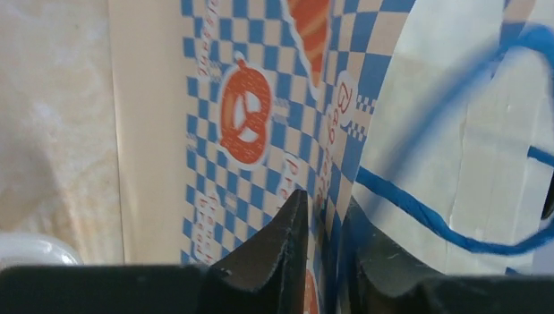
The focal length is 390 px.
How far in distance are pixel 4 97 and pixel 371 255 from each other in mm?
297

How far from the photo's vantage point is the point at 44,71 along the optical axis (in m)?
0.29

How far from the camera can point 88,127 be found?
31.9cm

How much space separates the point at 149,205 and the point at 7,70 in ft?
0.47

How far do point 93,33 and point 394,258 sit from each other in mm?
297

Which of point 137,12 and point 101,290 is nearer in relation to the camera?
point 101,290

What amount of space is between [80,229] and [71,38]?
0.15 m

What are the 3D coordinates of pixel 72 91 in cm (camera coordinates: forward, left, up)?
(30.6, 15.2, 4.9)

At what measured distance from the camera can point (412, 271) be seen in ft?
0.24

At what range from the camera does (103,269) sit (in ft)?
0.12

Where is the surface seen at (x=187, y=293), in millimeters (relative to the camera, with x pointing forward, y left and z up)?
(34, 7, -11)

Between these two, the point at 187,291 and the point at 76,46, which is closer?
the point at 187,291

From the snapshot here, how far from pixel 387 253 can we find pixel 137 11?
0.959ft

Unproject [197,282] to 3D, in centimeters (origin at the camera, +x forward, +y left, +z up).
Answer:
(3.4, 0.7, -1.1)

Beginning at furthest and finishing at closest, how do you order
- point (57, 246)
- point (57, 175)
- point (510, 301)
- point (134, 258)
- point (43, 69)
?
point (134, 258)
point (57, 175)
point (43, 69)
point (57, 246)
point (510, 301)

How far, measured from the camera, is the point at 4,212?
307mm

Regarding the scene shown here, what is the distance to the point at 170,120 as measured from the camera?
328 millimetres

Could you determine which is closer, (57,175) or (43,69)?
(43,69)

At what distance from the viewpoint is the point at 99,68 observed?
0.31 m

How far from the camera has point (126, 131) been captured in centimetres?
33.3

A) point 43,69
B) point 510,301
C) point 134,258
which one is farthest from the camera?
point 134,258

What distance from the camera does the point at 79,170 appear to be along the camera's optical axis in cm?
32.5
